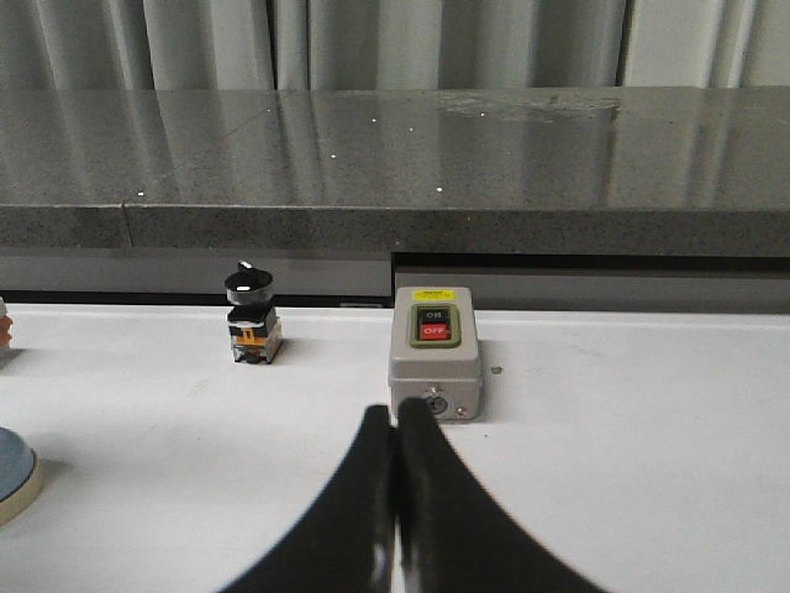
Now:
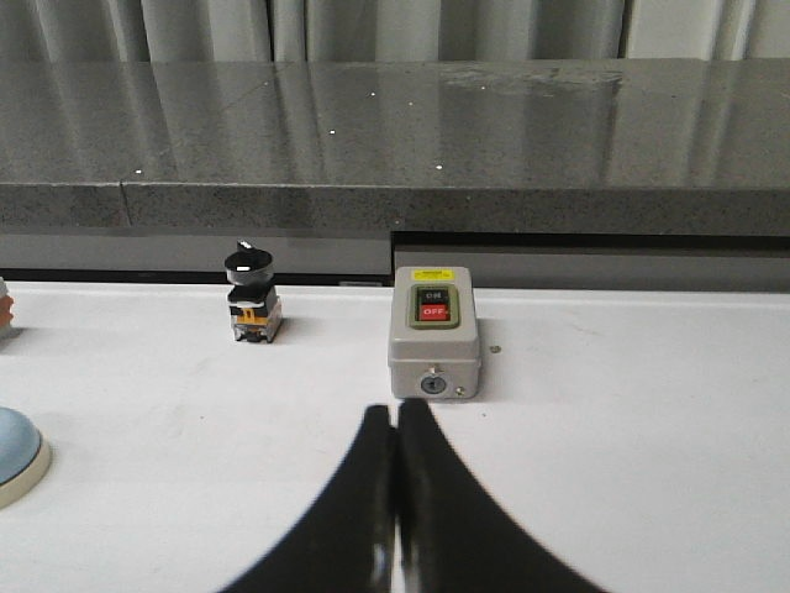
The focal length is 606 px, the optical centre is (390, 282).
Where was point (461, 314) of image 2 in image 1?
[461, 333]
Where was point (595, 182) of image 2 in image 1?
[594, 203]
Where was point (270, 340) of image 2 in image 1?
[270, 361]
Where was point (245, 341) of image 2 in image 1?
[244, 362]
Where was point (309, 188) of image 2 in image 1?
[310, 209]
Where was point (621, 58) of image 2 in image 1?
[618, 86]
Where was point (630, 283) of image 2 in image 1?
[631, 305]
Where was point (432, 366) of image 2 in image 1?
[433, 385]
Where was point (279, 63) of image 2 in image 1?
[282, 91]
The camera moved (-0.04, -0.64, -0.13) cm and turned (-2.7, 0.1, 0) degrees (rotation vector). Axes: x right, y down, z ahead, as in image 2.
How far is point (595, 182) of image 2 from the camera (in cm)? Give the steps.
Same point in image 1: (594, 203)
Lens distortion: small
With the camera's turn undone = (594, 203) rotated by (2.7, -0.1, 0) degrees = (594, 174)
Shift in y = 174 - 182 = -8 px, too small to triangulate
Estimated depth ~ 48.5 cm
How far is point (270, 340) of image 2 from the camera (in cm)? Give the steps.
Same point in image 1: (270, 361)
Lens distortion: small
With the camera's turn undone = (270, 361) rotated by (2.7, -0.1, 0) degrees = (270, 332)
Shift in y = 332 - 340 = -8 px, too small to triangulate
Estimated depth ~ 46.5 cm
